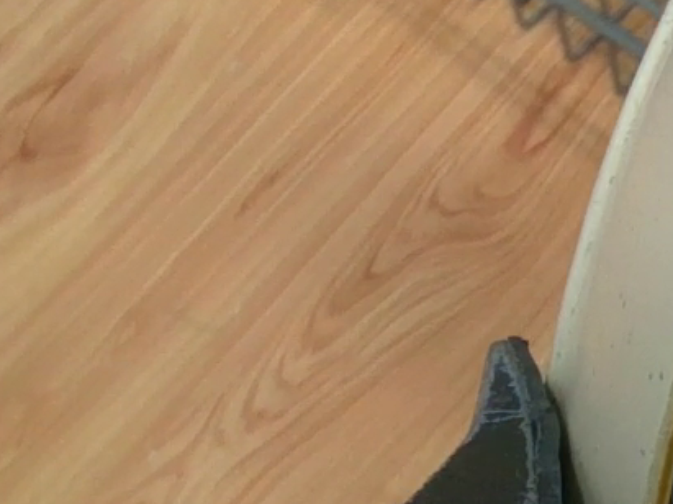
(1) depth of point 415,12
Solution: From the lens, point 415,12 is about 50 cm away.
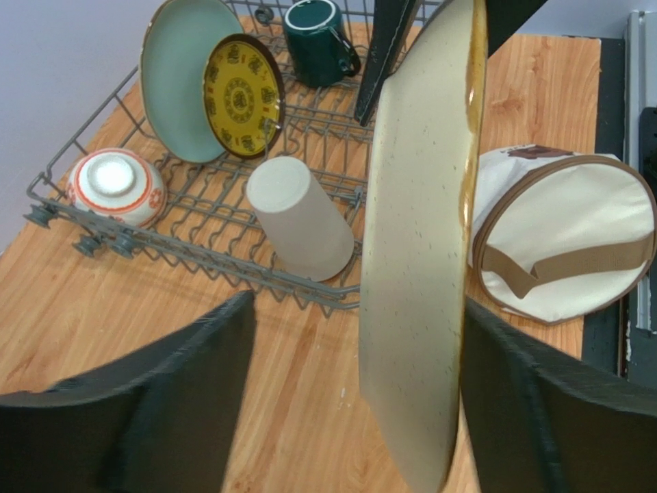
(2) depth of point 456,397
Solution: From the lens, point 456,397 is about 11 cm away.
